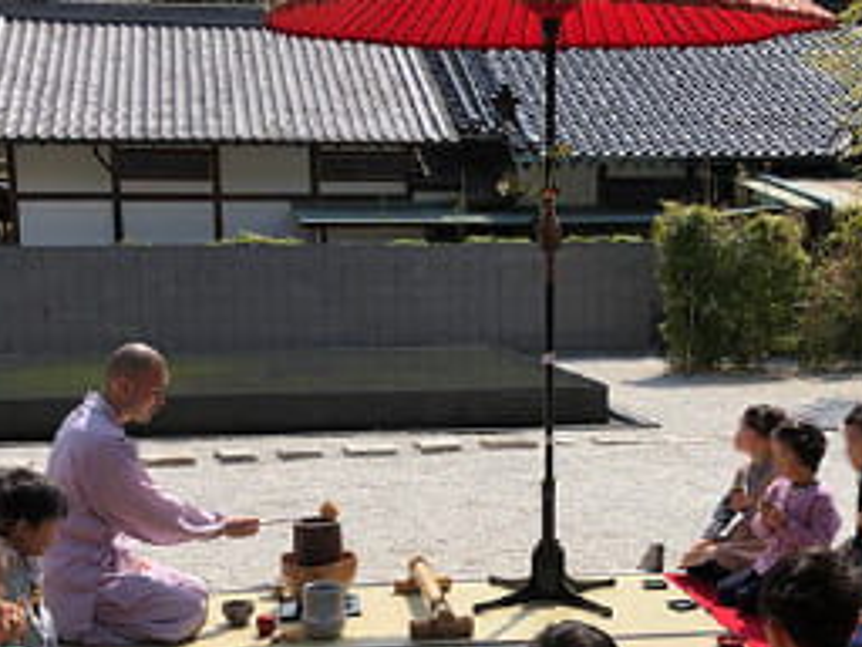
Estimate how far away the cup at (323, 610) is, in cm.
370.3
